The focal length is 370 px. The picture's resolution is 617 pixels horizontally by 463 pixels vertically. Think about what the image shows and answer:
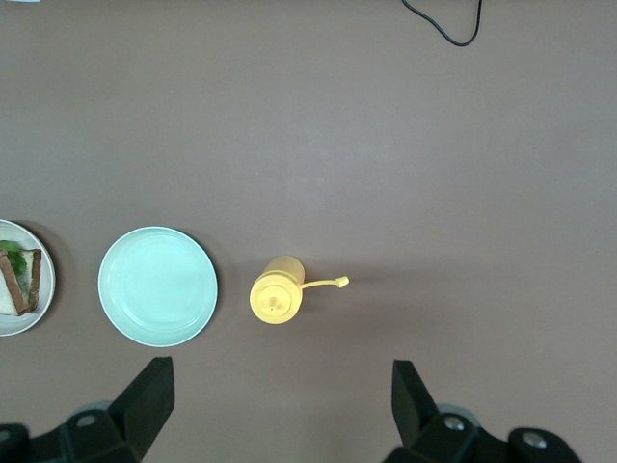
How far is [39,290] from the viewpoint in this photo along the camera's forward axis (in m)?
0.631

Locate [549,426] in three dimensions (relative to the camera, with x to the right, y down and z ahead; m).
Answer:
(0.395, 0.320, 0.610)

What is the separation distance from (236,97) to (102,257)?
34.9cm

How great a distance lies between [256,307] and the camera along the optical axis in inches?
17.56

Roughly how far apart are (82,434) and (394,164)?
54.9cm

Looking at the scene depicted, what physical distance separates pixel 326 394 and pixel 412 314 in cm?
19.8

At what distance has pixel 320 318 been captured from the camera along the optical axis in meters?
0.615

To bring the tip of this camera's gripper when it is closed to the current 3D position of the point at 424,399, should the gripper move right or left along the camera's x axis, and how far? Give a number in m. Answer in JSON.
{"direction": "right", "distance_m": 0.047}

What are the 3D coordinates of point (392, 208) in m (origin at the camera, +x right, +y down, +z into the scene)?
(0.130, -0.038, 0.593)

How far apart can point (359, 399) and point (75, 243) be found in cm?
54.7

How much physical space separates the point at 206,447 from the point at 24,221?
0.499 metres

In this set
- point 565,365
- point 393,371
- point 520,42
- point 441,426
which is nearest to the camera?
point 441,426

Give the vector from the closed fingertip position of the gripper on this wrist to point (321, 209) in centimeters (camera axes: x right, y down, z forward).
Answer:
(2.8, -9.7, 43.6)

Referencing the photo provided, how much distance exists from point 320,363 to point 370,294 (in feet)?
0.470

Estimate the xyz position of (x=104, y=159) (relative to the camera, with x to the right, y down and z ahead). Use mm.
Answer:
(-341, -122, 613)

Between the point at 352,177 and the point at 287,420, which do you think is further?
the point at 287,420

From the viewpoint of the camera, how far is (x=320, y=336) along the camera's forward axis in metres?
0.617

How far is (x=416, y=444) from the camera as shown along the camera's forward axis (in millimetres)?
96

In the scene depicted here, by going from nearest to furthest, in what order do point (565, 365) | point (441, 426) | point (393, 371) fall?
point (441, 426)
point (393, 371)
point (565, 365)

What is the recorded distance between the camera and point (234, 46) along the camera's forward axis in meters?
0.586

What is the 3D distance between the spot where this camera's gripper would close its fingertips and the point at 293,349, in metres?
0.478

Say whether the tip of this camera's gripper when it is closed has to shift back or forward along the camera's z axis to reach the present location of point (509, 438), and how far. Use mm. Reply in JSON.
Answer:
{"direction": "back", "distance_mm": 65}

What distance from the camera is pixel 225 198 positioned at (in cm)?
60.7

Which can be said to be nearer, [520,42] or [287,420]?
[520,42]

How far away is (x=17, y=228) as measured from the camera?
0.610m

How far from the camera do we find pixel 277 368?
2.057 feet

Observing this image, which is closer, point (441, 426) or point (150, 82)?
point (441, 426)
